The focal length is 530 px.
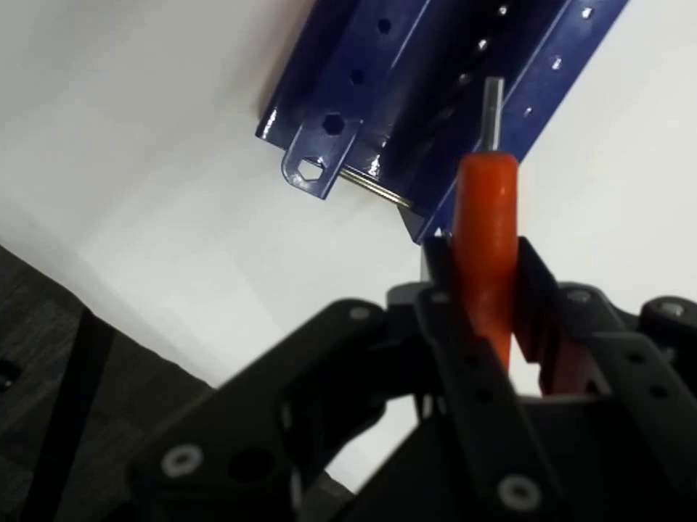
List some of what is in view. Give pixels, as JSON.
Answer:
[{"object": "rack", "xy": [374, 102]}]

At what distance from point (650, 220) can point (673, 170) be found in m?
0.03

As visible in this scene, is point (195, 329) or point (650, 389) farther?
point (195, 329)

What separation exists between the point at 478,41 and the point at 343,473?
0.31 m

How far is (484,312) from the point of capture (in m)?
0.14

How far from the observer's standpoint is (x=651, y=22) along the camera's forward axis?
274 mm

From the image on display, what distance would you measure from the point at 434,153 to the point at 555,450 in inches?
8.07

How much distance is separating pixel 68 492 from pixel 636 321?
2.16 meters

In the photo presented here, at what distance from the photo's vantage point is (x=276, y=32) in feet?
0.88

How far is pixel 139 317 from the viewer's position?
329mm

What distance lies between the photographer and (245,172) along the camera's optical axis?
297 millimetres

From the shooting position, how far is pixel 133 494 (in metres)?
0.08

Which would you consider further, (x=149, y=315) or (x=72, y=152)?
(x=149, y=315)

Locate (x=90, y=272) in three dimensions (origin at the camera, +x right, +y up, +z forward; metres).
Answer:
(-0.147, -0.006, 0.318)

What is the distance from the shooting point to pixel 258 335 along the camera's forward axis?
34.2 cm

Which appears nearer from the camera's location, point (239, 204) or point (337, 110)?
point (337, 110)

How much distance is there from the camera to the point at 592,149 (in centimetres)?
30.3

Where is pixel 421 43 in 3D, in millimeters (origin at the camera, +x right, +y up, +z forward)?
(36, 107, 261)
